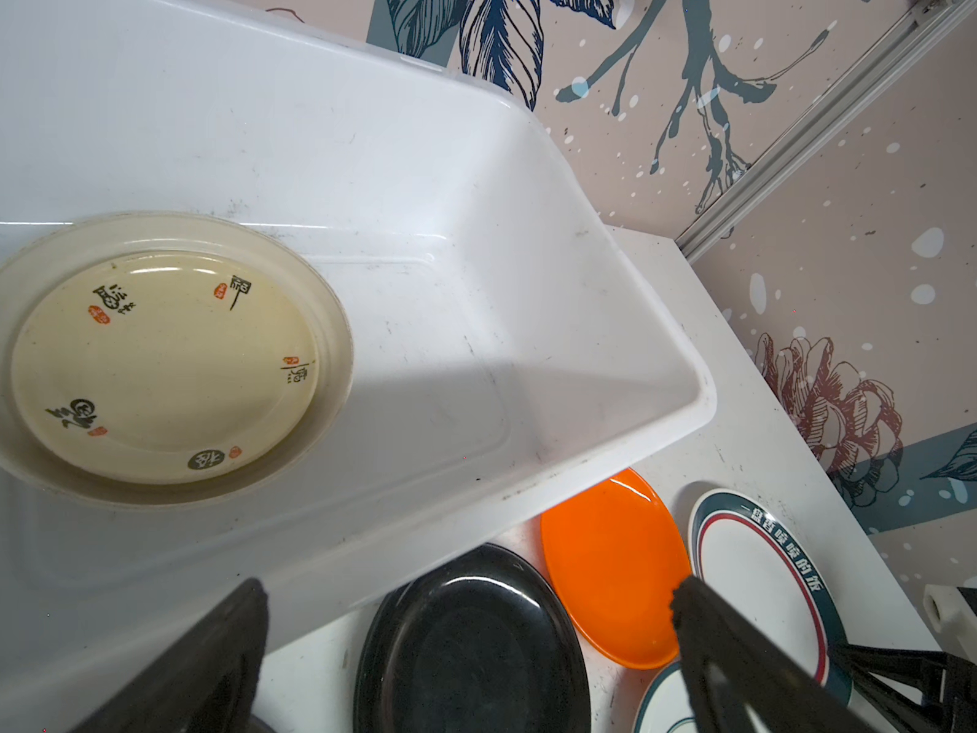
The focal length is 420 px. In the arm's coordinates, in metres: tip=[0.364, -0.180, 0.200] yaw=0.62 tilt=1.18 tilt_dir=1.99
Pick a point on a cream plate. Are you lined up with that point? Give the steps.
Cream plate: pixel (166, 370)
Spot straight below the gripper: (313, 667)
Error right in the image ≈ -0.119 m
Error up in the image ≈ 0.136 m
Image right, in the arm's axes = (cos(yaw), sin(yaw)) = (cos(0.62), sin(0.62)) = (0.814, 0.581)
Image up, in the arm's axes = (-sin(yaw), cos(yaw)) = (-0.581, 0.814)
Move = error right × image right + error up × image up = -0.119 × (0.814, 0.581) + 0.136 × (-0.581, 0.814) = (-0.176, 0.042) m
Target = tip + move = (0.364, -0.180) + (-0.176, 0.042) = (0.188, -0.138) m
Distance to move = √((-0.176)² + 0.042²) = 0.181 m
Lined up (within 0.02 m)? 0.181 ≥ 0.02, so no
